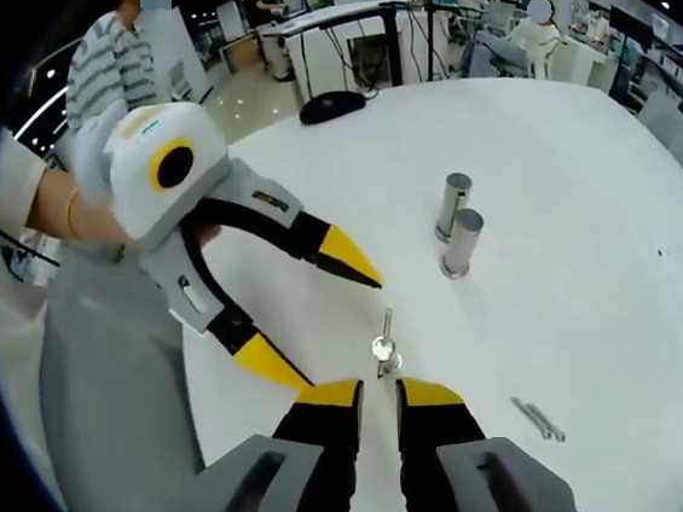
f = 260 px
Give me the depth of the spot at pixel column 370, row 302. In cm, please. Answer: 20.4 cm
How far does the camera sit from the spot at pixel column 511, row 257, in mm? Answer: 192 mm
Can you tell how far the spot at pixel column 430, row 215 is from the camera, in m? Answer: 0.234 m
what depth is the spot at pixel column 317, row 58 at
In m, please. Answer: 1.422 m
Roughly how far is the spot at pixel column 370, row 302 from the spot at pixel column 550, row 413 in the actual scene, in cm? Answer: 17.9 cm
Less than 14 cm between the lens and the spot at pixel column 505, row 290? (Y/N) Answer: N
